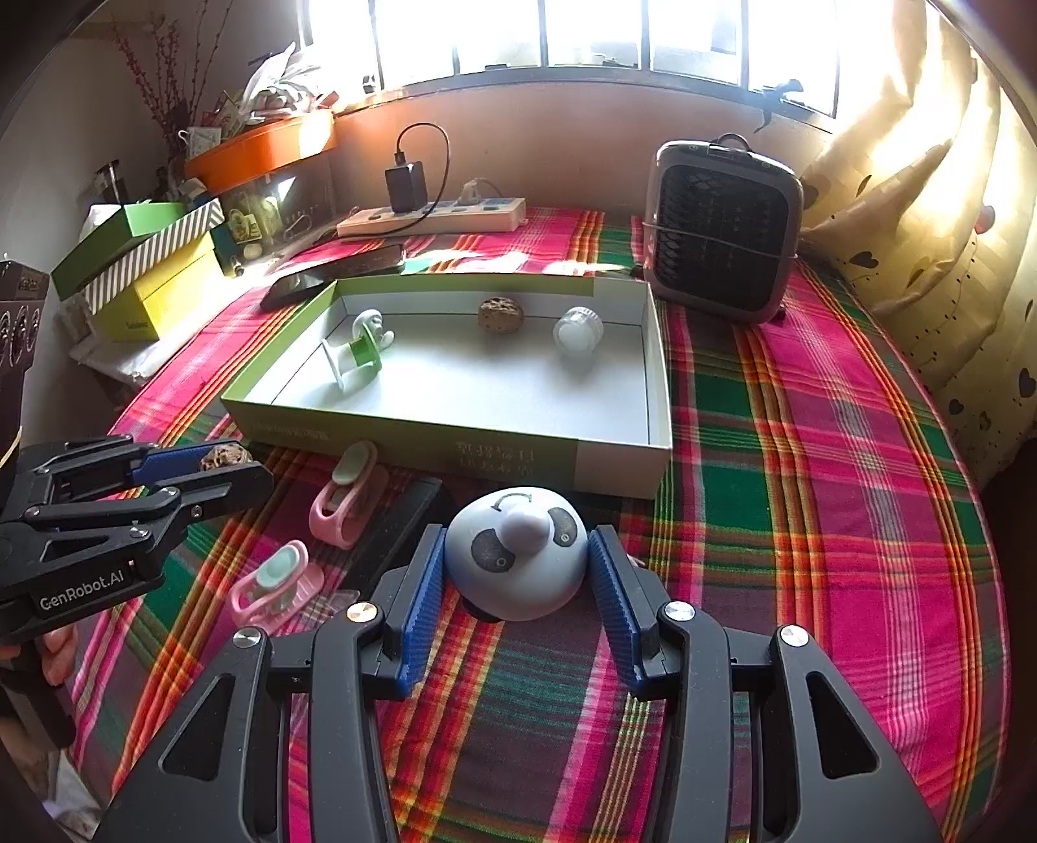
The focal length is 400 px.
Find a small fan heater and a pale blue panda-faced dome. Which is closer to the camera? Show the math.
Small fan heater: at (723, 227), depth ≈ 22.2 cm
Pale blue panda-faced dome: at (514, 571), depth ≈ 10.4 cm
Depths: 10.4 < 22.2
Closer: pale blue panda-faced dome
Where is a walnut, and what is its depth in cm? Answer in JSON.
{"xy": [223, 455], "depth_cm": 13.7}
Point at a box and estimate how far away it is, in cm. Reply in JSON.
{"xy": [388, 434], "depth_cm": 17.0}
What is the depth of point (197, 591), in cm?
14.4
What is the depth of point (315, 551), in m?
0.162
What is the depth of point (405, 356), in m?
0.254
